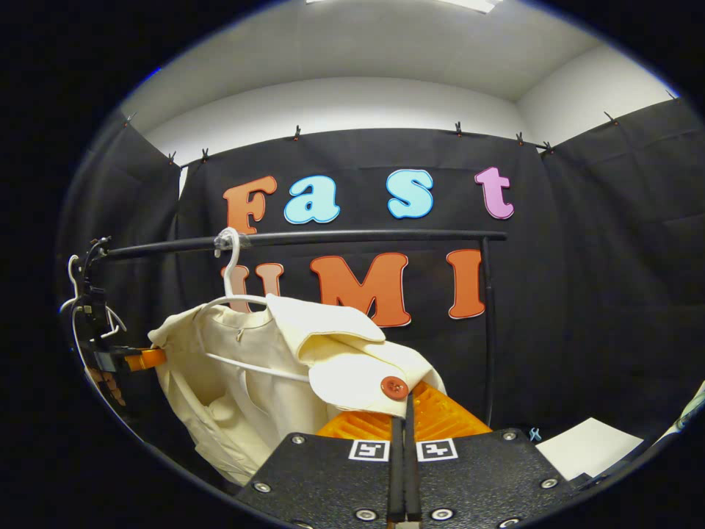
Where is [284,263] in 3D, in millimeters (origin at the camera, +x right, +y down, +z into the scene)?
(-297, -7, 987)

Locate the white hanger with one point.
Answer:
(228, 292)

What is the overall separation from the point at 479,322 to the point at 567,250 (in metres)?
0.738

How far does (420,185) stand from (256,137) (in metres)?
1.038

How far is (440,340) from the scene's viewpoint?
0.916 meters

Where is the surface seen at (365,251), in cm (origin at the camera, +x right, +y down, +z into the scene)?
(5.2, -6.0, 96.7)

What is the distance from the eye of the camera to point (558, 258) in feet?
2.954

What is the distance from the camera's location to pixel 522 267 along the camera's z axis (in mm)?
923

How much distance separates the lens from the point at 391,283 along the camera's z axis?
0.948m

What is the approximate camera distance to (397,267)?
951 mm

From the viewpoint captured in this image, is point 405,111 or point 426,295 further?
point 405,111

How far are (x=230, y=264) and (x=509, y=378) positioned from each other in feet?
4.240

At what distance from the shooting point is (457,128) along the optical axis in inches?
42.03

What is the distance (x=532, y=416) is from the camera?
798 millimetres

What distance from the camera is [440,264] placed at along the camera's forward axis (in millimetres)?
946

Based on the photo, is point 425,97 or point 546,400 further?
point 425,97

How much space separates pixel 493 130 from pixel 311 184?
1.258 m

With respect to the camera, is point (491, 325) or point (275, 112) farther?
point (275, 112)
